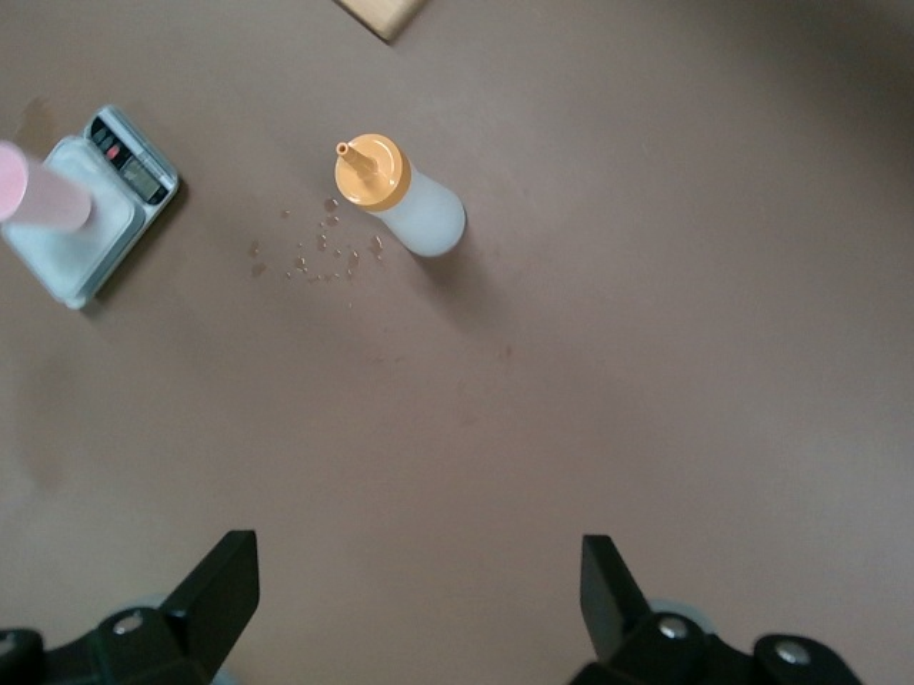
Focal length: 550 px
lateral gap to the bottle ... 45 mm to the left
